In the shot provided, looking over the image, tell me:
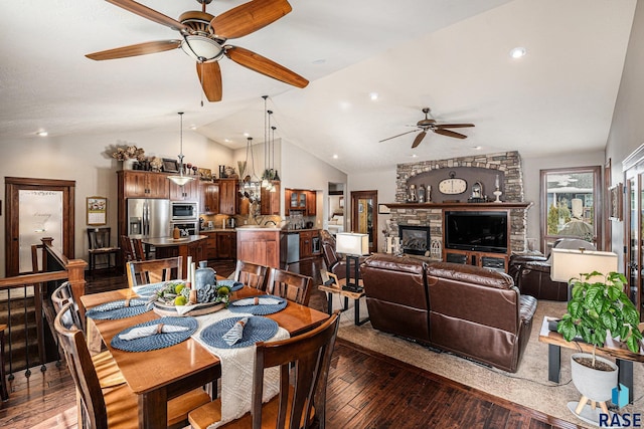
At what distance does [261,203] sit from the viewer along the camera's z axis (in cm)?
860

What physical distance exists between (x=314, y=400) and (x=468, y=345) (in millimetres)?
1965

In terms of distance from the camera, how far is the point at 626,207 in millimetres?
3301

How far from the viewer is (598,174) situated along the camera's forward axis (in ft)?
20.8

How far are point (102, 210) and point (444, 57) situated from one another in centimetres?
736

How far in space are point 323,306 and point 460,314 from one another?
2.16 meters

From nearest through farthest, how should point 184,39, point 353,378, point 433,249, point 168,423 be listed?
1. point 168,423
2. point 184,39
3. point 353,378
4. point 433,249

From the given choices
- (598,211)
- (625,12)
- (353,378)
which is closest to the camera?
(353,378)

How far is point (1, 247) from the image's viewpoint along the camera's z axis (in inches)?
221

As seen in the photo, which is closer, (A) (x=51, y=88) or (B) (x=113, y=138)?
(A) (x=51, y=88)

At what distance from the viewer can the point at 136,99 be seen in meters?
4.10

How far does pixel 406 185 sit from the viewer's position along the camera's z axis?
343 inches

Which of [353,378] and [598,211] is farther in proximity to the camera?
[598,211]

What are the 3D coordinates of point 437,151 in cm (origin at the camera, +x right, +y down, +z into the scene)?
(285, -157, 756)

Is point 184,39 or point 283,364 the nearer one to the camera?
point 283,364

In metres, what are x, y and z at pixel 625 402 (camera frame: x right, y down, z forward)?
(2.14, 1.33, 2.16)

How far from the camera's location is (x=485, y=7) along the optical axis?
8.32 ft

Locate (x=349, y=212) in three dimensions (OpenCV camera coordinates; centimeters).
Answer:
(94, -7, 1033)

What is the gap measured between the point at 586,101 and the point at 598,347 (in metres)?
4.18

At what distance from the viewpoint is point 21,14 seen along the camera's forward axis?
1856mm

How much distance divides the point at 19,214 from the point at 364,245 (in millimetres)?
6657

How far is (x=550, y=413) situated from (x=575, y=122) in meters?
5.09

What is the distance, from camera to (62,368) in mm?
2719
